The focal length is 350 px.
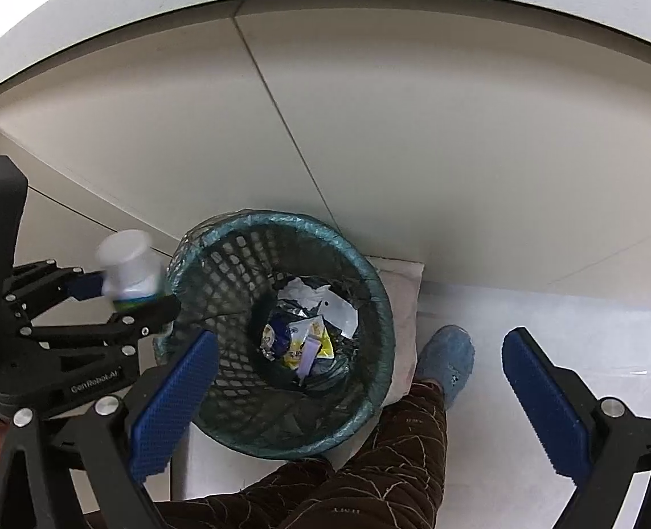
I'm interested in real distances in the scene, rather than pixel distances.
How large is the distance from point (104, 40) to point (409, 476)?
534 mm

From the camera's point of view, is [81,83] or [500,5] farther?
[81,83]

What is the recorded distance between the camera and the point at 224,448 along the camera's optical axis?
85.7 cm

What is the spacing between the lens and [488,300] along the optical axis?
79.6cm

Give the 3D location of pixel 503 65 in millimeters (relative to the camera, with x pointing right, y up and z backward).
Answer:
(84, 95, -134)

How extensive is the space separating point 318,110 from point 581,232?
297 millimetres

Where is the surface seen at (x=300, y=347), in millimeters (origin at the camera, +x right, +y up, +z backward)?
(-44, -141, -587)

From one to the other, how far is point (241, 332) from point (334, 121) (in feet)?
1.358

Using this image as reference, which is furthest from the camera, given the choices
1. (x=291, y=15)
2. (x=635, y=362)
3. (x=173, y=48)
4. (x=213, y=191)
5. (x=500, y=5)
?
(x=635, y=362)

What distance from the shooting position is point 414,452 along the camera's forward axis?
0.452 m

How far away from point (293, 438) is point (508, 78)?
393mm

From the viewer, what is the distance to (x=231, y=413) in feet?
1.331

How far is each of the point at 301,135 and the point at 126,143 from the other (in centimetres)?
19.8

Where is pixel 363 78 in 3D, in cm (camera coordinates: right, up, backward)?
(1.9, 10.1, -17.2)

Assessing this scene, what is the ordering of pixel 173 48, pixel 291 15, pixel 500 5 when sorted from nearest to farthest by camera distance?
pixel 500 5, pixel 291 15, pixel 173 48

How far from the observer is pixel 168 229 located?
68.8cm

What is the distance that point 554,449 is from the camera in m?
0.064

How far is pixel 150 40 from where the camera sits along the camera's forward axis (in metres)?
0.157

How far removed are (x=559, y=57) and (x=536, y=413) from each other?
150 mm

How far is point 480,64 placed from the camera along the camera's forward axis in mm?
138

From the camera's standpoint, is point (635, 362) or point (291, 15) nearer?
point (291, 15)

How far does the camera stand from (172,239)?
773mm

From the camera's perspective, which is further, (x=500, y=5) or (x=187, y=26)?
(x=187, y=26)
